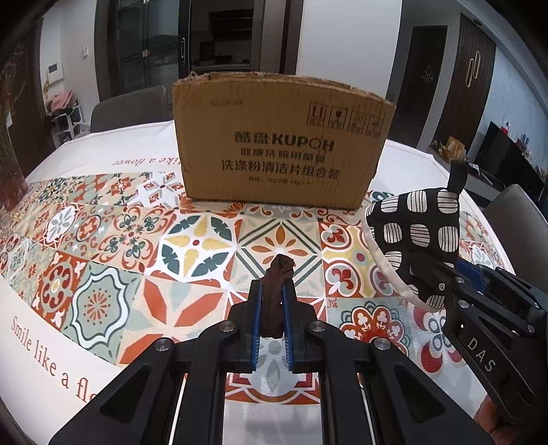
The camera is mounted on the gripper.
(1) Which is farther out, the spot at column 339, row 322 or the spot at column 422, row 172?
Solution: The spot at column 422, row 172
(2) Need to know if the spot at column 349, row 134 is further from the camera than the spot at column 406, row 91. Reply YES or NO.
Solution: NO
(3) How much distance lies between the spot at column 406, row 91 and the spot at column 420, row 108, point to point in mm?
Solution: 543 mm
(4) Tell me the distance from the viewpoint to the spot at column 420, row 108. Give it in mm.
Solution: 1929 mm
